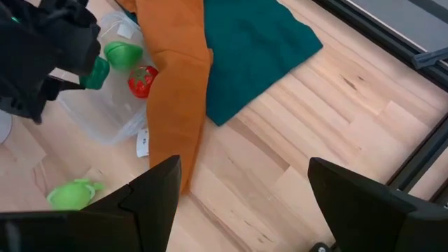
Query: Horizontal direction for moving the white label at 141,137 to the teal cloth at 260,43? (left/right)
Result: right
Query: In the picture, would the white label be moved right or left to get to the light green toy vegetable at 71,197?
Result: left
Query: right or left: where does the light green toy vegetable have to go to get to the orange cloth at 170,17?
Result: right
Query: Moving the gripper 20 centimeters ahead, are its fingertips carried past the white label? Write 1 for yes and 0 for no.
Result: 0
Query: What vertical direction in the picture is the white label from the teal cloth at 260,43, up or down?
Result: down
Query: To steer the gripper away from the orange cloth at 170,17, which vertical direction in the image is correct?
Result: down
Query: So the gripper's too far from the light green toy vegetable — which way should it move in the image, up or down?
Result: down
